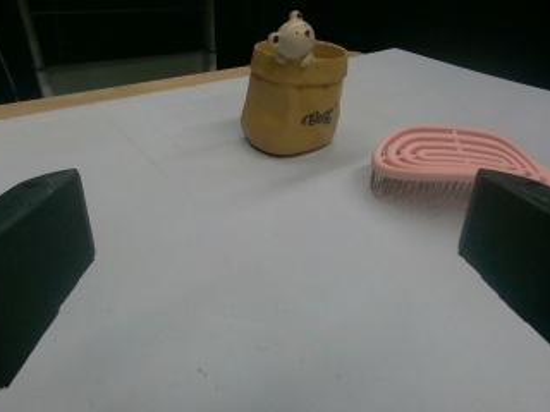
Identify the one closer to the camera: point (291, 320) or point (241, 239).
Answer:
point (291, 320)
Point (363, 301) closer than point (16, 67)? True or false?
Answer:
true
Do you think point (21, 98) or point (201, 249) is closer to the camera?
Answer:
point (201, 249)
Could you estimate how far point (256, 227) is from the camera? A rough figure will do.
Answer:
233 millimeters
Not the pixel distance, the real one: how far is point (201, 249) from point (363, 301)? A rough figure will do.
Answer:
92 millimeters
